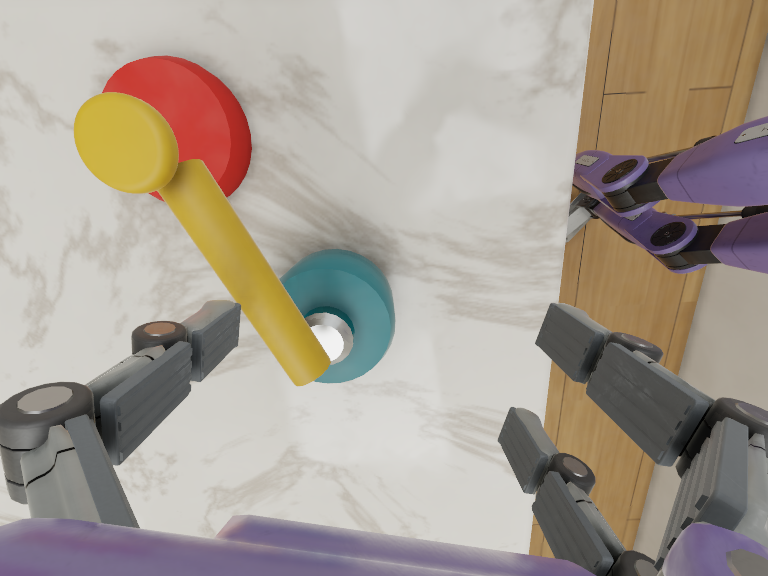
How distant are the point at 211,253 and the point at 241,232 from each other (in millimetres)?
17

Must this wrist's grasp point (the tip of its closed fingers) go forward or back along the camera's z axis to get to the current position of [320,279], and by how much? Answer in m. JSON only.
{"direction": "forward", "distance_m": 0.077}

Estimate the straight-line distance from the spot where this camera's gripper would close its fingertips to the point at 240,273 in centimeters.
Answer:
7.7

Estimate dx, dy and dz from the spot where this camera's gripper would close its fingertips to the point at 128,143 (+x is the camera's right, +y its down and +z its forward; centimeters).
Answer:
(-9.6, -8.2, -2.4)

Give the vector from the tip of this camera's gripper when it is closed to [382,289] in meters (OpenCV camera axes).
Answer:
(-0.001, -0.027, 0.089)

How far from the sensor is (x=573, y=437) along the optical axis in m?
1.488

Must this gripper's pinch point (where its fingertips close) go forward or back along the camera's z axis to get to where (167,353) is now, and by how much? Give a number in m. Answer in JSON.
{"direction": "back", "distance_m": 0.050}

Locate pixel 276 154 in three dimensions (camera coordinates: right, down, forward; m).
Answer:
(-0.082, -0.102, 0.244)

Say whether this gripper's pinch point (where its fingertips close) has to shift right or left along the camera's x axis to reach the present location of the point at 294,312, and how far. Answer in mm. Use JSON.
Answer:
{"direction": "left", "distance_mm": 47}

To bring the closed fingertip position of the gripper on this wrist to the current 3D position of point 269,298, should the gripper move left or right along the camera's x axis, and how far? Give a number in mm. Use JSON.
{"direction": "left", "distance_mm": 57}

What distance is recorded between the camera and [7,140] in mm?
240

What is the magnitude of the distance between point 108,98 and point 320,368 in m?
0.141

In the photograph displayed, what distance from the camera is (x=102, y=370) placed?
30.1 cm

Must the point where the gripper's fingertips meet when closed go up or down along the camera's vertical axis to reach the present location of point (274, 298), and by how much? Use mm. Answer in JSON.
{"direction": "up", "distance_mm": 23}

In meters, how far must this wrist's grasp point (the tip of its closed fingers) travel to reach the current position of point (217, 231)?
0.094

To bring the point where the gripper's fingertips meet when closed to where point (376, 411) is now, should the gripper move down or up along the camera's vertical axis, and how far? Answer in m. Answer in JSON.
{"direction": "down", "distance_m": 0.094}

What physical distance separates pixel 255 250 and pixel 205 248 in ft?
0.071

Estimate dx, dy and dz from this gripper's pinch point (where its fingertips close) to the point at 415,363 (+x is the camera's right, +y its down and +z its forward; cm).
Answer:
(2.9, 4.3, 15.7)

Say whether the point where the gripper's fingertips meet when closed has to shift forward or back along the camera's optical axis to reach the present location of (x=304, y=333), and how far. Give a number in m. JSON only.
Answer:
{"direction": "forward", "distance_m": 0.025}

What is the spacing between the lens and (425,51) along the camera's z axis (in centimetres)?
22.4
